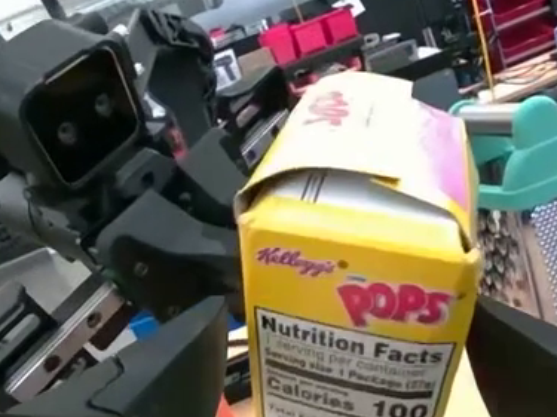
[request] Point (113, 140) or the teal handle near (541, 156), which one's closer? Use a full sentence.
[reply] When the teal handle near (541, 156) and point (113, 140) are compared by distance to the camera, the closer is point (113, 140).
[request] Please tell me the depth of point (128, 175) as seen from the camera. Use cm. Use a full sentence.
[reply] The estimated depth of point (128, 175) from the camera is 19.1 cm.
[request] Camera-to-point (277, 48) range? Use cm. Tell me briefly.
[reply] The camera depth at point (277, 48) is 215.4 cm.
